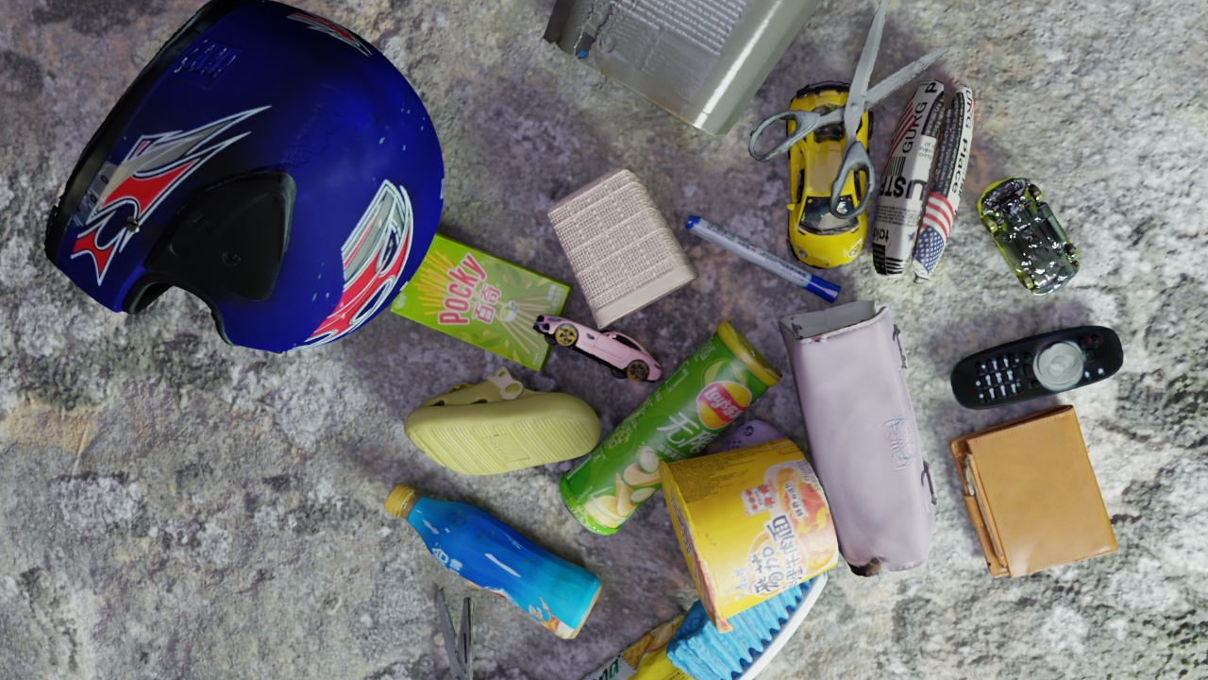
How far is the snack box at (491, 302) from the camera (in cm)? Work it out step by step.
Edges: (403, 288), (551, 347)
Physical span across the view: about 14.9 cm
Span in pixels = sqrt((551 - 403)^2 + (347 - 288)^2) = 159 px
Focal length: about 870 px
Depth = focal length * physical span / span in pixels = 870 * 14.9 / 159 = 81.5 cm
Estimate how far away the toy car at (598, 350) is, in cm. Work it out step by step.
Edges: (538, 315), (658, 378)
Physical span across the view: about 12.0 cm
Span in pixels = sqrt((658 - 538)^2 + (378 - 315)^2) = 136 px
Depth = focal length * physical span / span in pixels = 870 * 12.0 / 136 = 76.8 cm
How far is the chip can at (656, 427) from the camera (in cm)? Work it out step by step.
Edges: (577, 519), (755, 347)
Physical span across the view: about 22.0 cm
Span in pixels = sqrt((755 - 577)^2 + (519 - 347)^2) = 248 px
Depth = focal length * physical span / span in pixels = 870 * 22.0 / 248 = 77.2 cm
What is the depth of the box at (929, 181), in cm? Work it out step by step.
Edges: (941, 81), (889, 276)
Physical span across the view: about 16.3 cm
Span in pixels = sqrt((941 - 889)^2 + (276 - 81)^2) = 202 px
Depth = focal length * physical span / span in pixels = 870 * 16.3 / 202 = 70.2 cm
